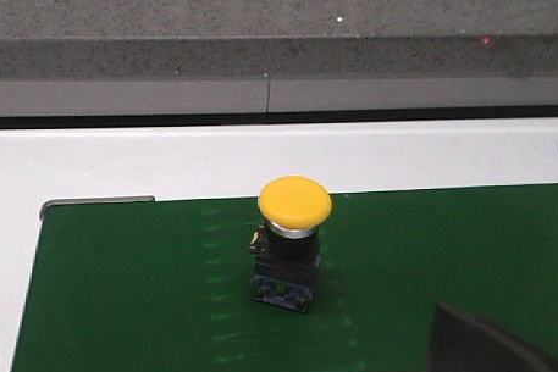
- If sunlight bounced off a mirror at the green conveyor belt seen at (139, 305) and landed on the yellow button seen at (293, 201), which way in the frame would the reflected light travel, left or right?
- Right
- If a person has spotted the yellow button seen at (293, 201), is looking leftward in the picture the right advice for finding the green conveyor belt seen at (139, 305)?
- Yes
